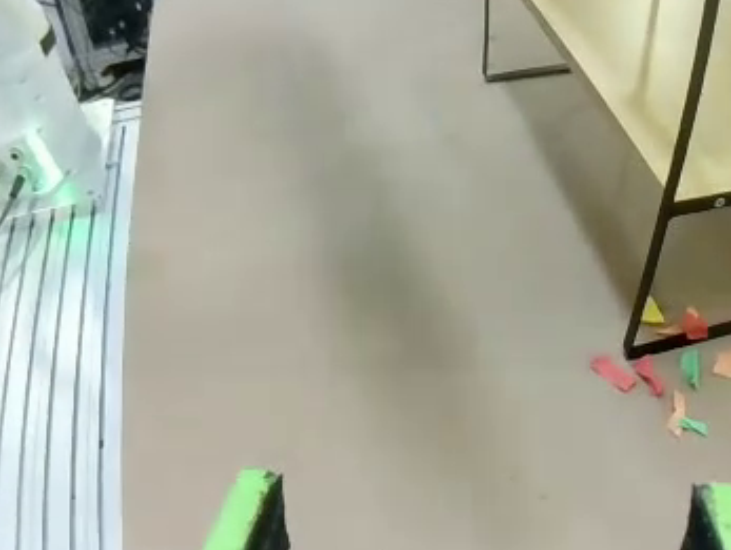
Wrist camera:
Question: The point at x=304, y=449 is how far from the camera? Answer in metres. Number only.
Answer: 0.536

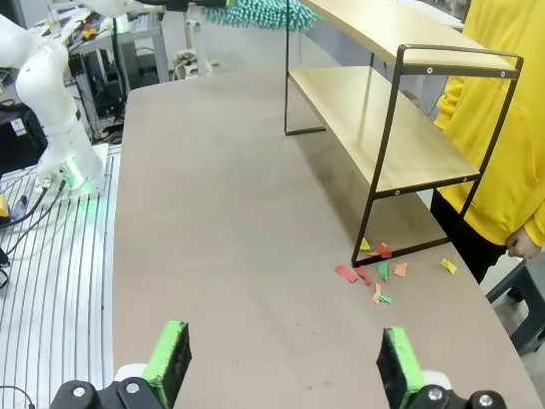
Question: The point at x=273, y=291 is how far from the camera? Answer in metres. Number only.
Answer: 0.542

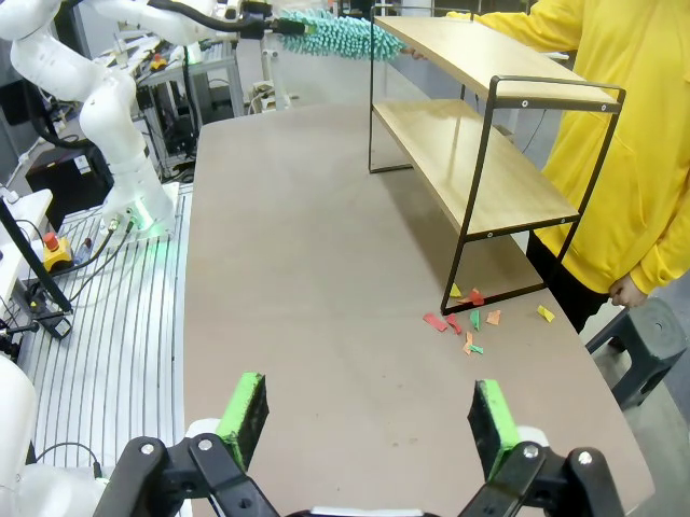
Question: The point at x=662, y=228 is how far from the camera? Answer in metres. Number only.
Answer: 0.540

